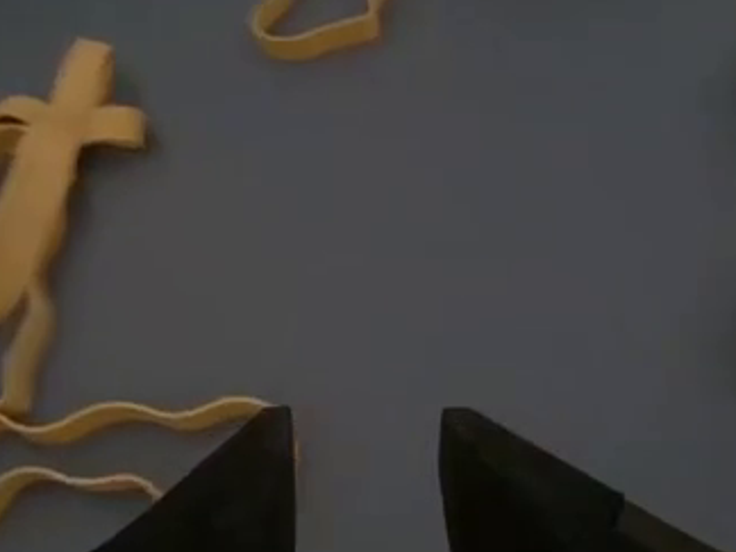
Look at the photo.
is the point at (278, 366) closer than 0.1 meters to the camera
no
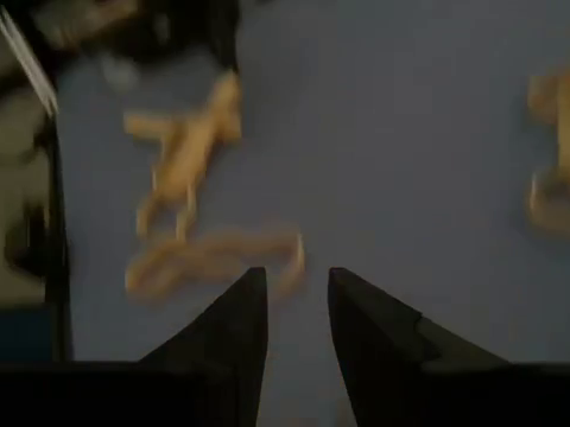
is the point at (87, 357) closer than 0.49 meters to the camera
yes
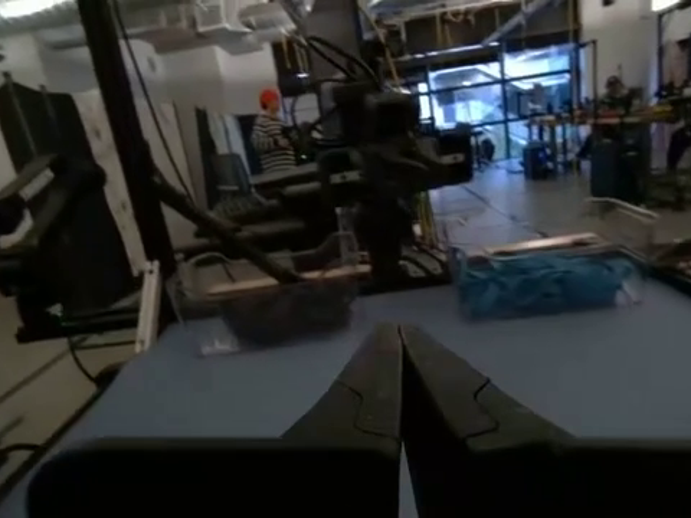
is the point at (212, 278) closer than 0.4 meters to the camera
no
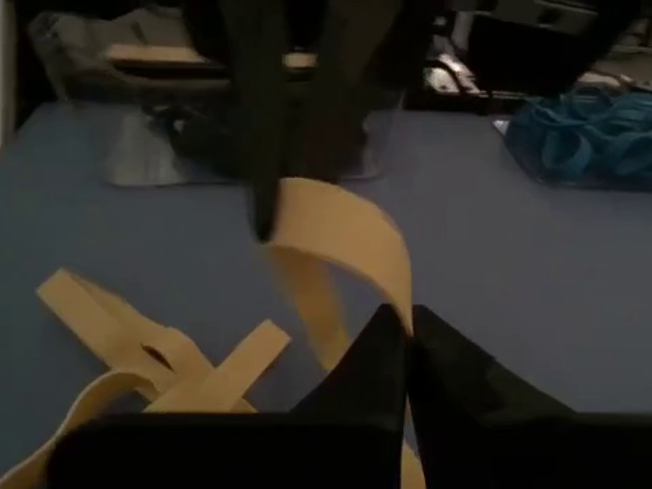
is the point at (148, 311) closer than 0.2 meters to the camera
no
